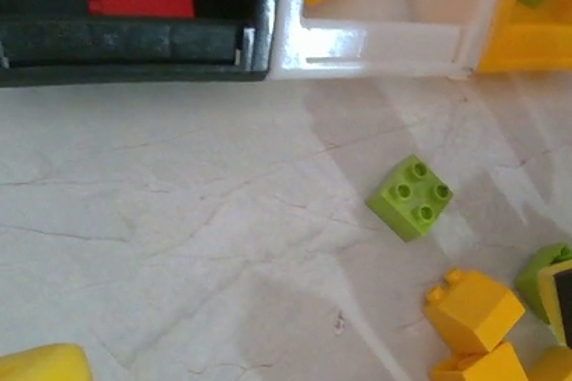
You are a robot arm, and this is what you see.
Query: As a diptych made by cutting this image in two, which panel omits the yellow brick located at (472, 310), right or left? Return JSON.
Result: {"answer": "left"}
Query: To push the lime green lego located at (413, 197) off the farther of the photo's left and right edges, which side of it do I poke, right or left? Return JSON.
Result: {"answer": "right"}
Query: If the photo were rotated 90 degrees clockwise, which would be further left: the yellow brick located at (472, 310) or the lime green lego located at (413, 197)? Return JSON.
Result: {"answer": "the yellow brick"}
